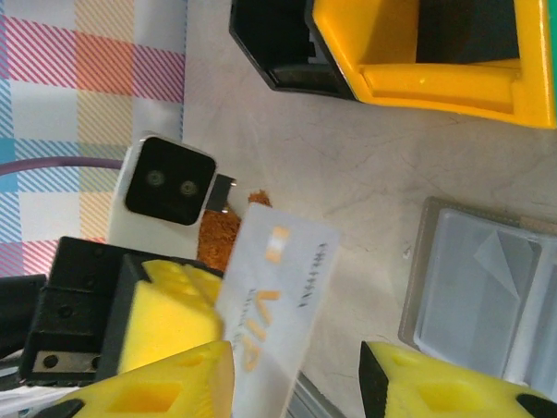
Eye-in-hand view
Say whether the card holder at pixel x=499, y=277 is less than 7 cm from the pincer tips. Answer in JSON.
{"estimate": false}

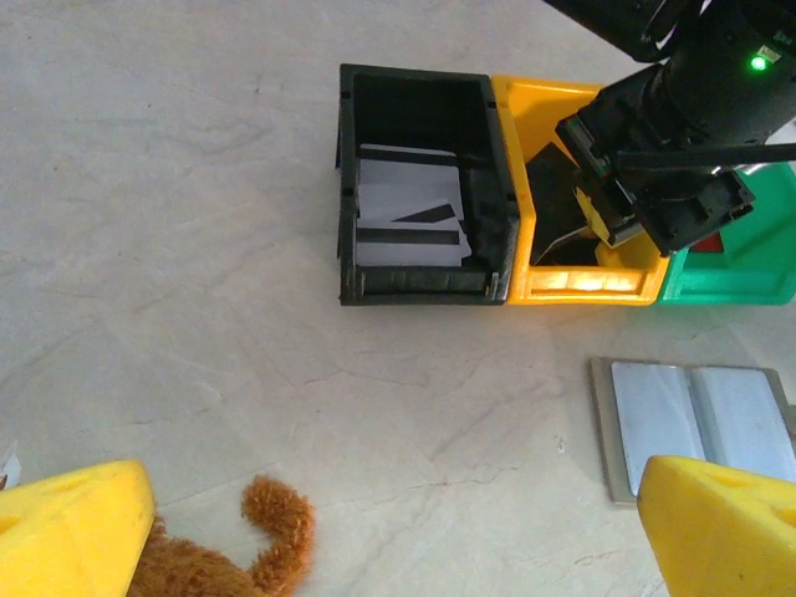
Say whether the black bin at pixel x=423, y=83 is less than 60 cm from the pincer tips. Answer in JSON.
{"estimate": true}

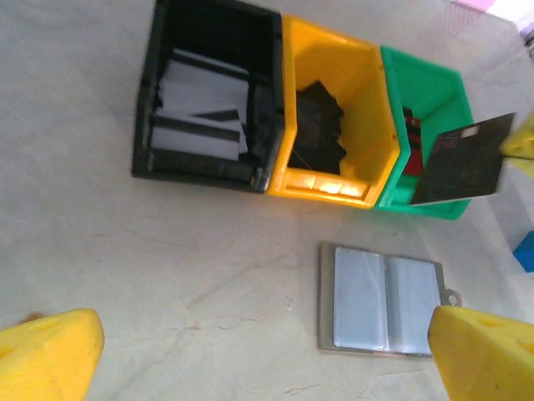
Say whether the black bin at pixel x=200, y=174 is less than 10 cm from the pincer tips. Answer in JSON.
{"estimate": false}

